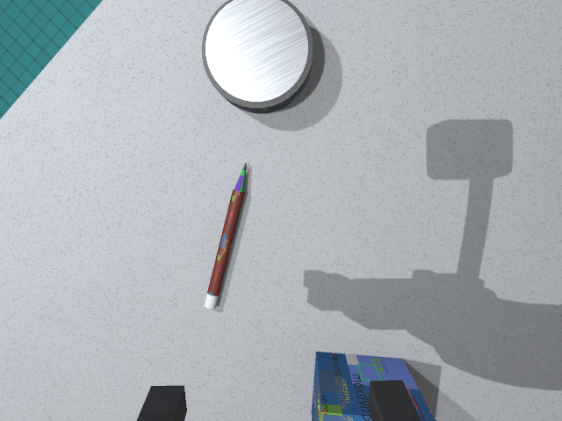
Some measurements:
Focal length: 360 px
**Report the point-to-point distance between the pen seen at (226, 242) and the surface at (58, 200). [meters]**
0.158 meters

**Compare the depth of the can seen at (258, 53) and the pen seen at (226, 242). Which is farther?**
the pen

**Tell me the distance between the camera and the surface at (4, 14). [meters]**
1.221 meters

